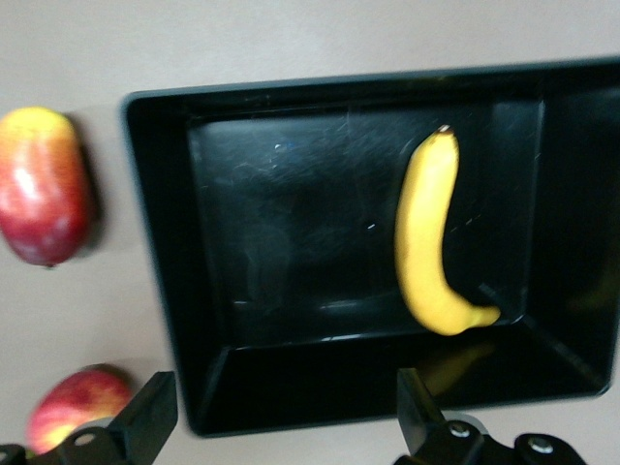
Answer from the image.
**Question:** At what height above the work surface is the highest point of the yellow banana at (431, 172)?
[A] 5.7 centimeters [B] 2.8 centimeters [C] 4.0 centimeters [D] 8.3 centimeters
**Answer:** C

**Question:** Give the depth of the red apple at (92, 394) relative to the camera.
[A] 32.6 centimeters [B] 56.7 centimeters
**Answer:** A

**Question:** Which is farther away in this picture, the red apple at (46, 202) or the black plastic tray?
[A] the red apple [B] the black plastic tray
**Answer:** B

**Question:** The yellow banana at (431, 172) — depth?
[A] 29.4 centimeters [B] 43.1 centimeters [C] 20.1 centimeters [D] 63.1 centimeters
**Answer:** A

